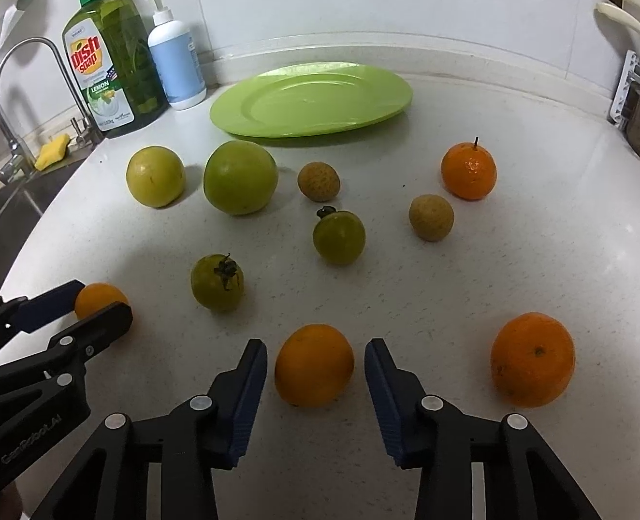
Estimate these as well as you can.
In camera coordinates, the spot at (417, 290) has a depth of 15.5 centimetres.
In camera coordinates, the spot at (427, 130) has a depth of 25.7 centimetres.
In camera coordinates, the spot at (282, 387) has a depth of 10.9 centimetres.
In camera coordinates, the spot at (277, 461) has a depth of 10.8 centimetres.
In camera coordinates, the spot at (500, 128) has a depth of 26.2 centimetres.
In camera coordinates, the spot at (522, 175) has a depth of 21.1 centimetres.
